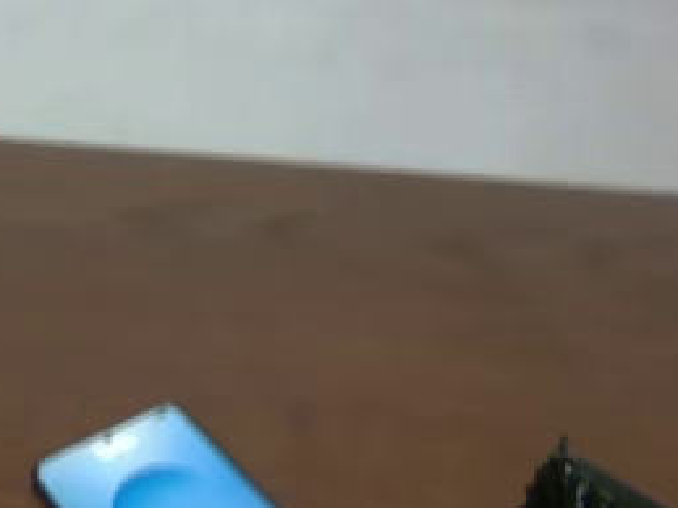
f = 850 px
From the lens, the surface at [647, 6] is about 61.7 centimeters away.
Measured from the camera, the surface at [475, 281] is 54.2 centimeters away.
The surface at [441, 72] and the surface at [187, 446] sit about 35.7 centimeters from each other.
The surface at [503, 365] is more remote from the camera than the surface at [187, 446] by 10.5 centimeters.
The surface at [273, 137] lies at roughly 63.3 centimeters from the camera.
